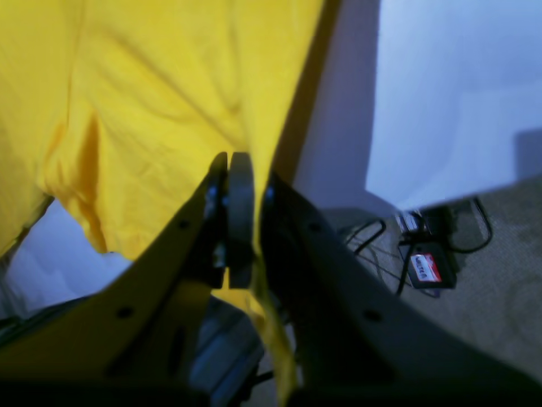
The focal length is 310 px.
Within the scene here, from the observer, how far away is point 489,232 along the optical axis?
77.7cm

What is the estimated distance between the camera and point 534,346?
820 mm

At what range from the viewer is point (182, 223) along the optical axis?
0.081 meters

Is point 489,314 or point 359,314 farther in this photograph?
point 489,314

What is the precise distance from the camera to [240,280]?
99 mm

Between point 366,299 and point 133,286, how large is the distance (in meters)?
0.047

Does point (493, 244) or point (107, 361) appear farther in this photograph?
point (493, 244)

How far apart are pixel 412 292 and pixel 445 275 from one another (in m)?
0.142

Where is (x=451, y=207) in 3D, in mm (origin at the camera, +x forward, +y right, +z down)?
(797, 443, 11)

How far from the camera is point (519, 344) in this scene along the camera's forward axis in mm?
836

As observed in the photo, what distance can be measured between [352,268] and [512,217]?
0.857 metres

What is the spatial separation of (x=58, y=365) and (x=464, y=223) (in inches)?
35.64

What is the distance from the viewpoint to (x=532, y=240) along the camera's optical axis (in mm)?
742

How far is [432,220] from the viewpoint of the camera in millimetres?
799

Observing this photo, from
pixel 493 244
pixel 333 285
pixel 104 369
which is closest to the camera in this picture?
pixel 104 369

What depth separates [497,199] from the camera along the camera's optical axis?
747mm

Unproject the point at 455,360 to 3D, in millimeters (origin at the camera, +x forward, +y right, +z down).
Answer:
(50, 29, 25)
